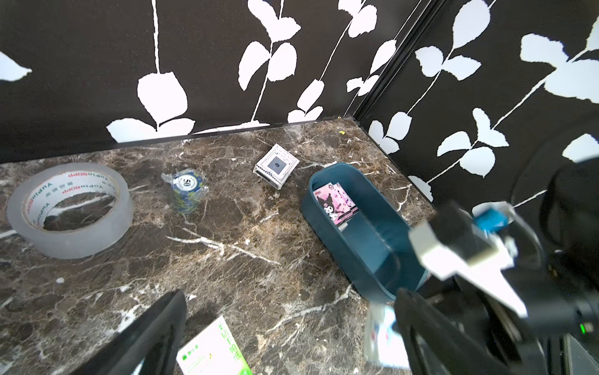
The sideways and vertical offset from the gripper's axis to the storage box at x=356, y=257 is 9.6 centimeters to the right and 15.8 centimeters down.
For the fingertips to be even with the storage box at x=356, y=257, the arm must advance 17.9 centimeters.
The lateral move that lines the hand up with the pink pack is 7.9 centimeters to the right.
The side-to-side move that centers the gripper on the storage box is 9.6 centimeters to the right.
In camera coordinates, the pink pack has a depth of 38.3 centimeters.
